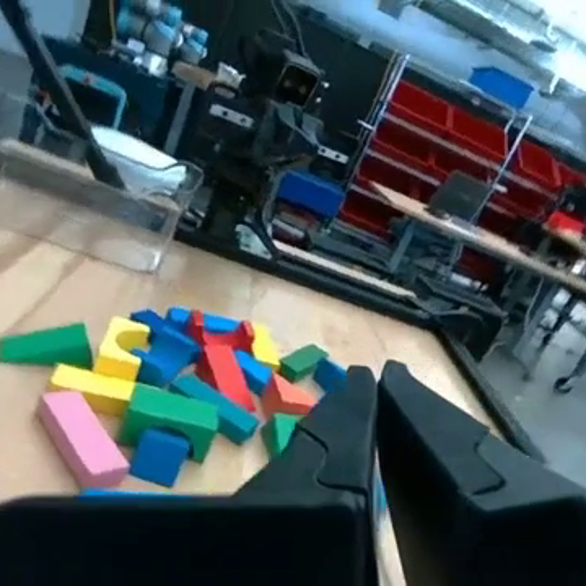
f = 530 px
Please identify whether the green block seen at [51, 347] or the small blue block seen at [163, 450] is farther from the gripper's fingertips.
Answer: green block
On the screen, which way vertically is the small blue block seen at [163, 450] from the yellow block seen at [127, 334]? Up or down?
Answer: down
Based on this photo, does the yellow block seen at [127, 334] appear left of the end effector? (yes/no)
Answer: yes
